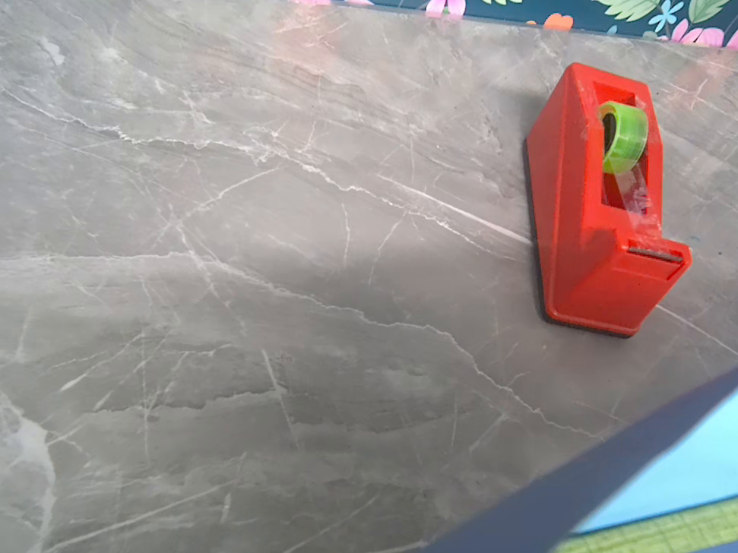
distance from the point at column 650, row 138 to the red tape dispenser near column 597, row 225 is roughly 3 in
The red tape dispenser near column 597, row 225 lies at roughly 11 in from the camera.
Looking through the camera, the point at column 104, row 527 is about 8 in away.
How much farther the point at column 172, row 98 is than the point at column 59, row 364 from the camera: 4 in.
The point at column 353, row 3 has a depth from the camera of 18 in.
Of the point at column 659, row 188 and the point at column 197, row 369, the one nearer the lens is the point at column 197, row 369.
